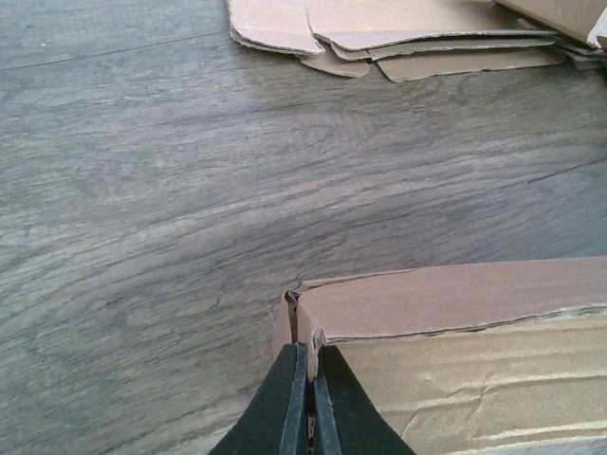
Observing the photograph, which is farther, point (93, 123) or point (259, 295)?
point (93, 123)

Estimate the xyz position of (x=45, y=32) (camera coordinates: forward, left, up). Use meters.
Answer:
(0.255, 0.182, 0.137)

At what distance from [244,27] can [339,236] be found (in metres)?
0.164

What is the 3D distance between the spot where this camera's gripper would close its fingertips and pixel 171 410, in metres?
0.117

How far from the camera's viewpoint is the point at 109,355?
0.182 metres

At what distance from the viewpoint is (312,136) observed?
24.9 centimetres

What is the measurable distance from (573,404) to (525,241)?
96mm

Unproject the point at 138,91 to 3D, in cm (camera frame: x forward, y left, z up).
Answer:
(24.6, 11.2, 9.3)

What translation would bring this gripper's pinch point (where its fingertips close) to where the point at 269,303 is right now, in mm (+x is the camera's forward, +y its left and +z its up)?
(107, 21, -5)

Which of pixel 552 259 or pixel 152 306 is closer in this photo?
pixel 152 306

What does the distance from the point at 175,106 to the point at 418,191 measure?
16.9 centimetres

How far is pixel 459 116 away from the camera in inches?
10.72

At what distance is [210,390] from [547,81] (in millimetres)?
337

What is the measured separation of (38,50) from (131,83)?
6.7cm

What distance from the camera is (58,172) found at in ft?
0.710

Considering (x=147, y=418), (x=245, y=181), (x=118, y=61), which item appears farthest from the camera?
(x=118, y=61)

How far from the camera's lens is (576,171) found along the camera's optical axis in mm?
266

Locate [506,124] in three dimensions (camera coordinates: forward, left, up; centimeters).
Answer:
(27.5, -14.9, 7.9)

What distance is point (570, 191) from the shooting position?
25.8 cm

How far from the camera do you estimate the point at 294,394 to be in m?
0.067

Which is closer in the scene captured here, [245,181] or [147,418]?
[147,418]

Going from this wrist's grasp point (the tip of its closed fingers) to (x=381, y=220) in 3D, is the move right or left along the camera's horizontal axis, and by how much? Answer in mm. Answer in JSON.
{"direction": "right", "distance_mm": 46}

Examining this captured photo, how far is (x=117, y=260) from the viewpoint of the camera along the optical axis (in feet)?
0.659

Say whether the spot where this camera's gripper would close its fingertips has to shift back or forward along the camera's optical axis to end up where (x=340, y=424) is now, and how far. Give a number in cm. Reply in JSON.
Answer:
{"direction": "back", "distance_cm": 3.9}

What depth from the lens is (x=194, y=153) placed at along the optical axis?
23.3 cm

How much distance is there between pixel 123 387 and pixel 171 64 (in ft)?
0.681

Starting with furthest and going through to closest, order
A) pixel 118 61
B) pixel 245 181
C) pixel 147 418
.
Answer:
pixel 118 61 → pixel 245 181 → pixel 147 418
